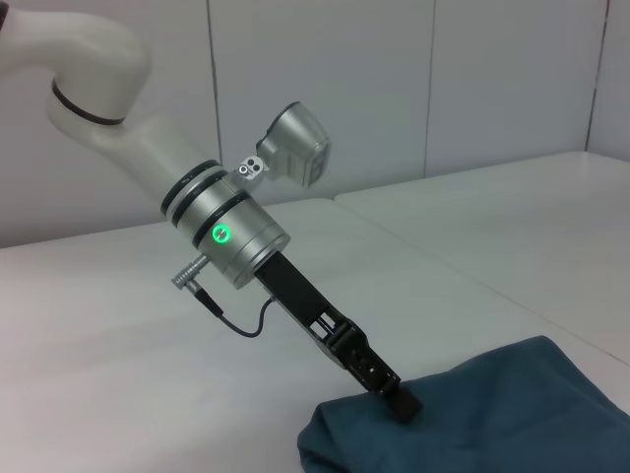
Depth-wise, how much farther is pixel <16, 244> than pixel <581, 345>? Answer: My estimate is 298 mm.
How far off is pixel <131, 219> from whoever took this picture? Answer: Roughly 924 mm.
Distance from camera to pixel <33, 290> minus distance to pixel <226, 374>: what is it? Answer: by 167 mm
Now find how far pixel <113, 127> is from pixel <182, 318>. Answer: Estimated: 249 mm.
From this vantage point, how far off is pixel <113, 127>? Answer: Somewhere near 457 mm.
